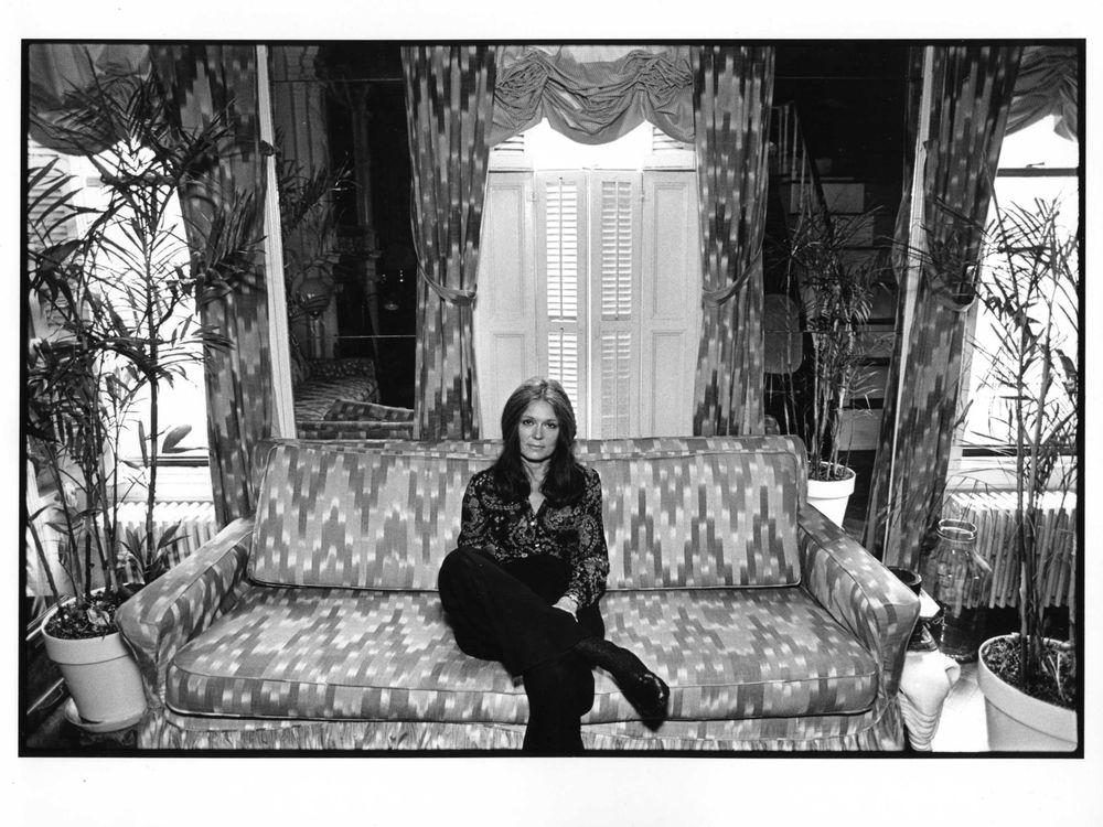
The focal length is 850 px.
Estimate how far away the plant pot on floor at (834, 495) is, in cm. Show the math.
Endpoints: (850, 468), (833, 522)
Actual size ~ 21.3 cm
Size in pixels = sqrt((850 - 833)**2 + (522 - 468)**2) = 57 px
Distance from the camera = focal length * actual size / size in pixels = 850 * 21.3 / 57 = 317.6 cm
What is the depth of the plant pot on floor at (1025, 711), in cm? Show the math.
Endpoints: (1017, 634), (1017, 751)
Actual size ~ 32.0 cm
Size in pixels = 751 - 634 = 117 px
Distance from the camera = focal length * actual size / size in pixels = 850 * 32.0 / 117 = 232.5 cm
